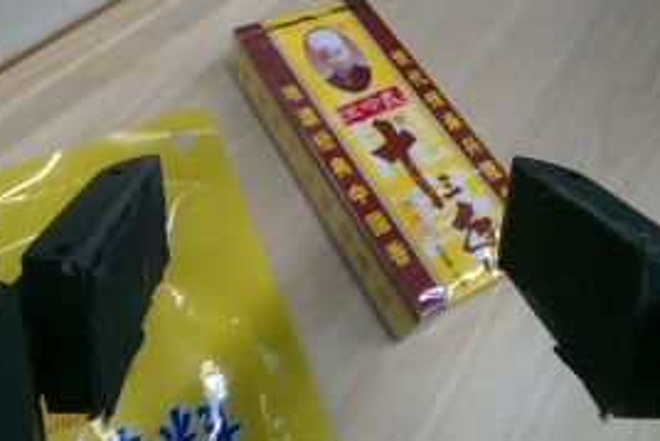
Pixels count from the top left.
### Is it the glossy yellow pouch or the red-and-yellow box that's closer to the camera? Answer in a sentence.
That's the glossy yellow pouch.

### Is the red-and-yellow box more than 9 cm wide, edge to edge? Answer yes or no.
No.

